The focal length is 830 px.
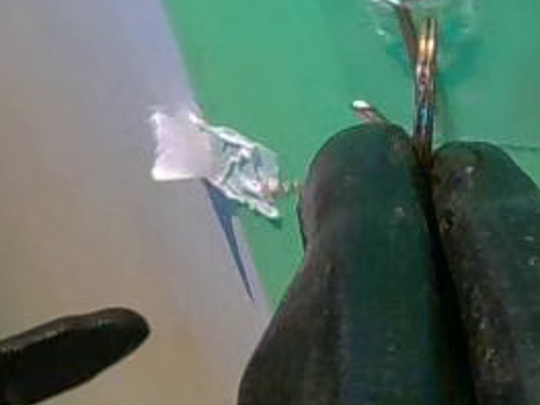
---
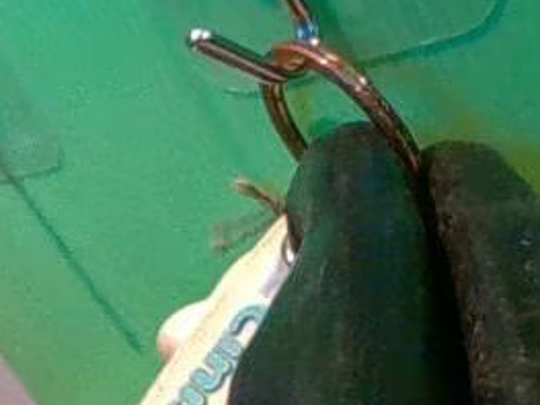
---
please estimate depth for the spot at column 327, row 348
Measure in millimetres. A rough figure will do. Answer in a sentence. As far as I can tell, the spot at column 327, row 348 is 62 mm from the camera.
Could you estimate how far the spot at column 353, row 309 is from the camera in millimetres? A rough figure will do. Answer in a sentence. From the viewpoint of this photo, the spot at column 353, row 309 is 64 mm away.
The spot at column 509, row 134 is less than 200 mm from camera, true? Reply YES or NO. YES
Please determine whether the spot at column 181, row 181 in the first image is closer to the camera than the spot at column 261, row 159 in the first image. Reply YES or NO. NO
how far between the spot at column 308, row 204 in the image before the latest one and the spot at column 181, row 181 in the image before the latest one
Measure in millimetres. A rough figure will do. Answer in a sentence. The estimated distance from the spot at column 181, row 181 in the image before the latest one to the spot at column 308, row 204 in the image before the latest one is 213 mm.
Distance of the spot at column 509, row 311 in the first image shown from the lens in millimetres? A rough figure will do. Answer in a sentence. The spot at column 509, row 311 in the first image shown lies at roughly 64 mm from the camera.
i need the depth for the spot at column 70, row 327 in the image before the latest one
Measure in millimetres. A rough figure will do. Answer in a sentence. The scene depth at the spot at column 70, row 327 in the image before the latest one is 334 mm.
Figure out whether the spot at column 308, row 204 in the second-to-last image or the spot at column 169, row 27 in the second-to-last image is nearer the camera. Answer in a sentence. Checking the spot at column 169, row 27 in the second-to-last image against the spot at column 308, row 204 in the second-to-last image, the one with less depth is the spot at column 308, row 204 in the second-to-last image.
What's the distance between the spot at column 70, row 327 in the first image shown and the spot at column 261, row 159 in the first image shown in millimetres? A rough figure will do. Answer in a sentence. The estimated distance from the spot at column 261, row 159 in the first image shown to the spot at column 70, row 327 in the first image shown is 135 mm.
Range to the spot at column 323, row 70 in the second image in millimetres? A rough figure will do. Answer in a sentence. The depth of the spot at column 323, row 70 in the second image is 107 mm.
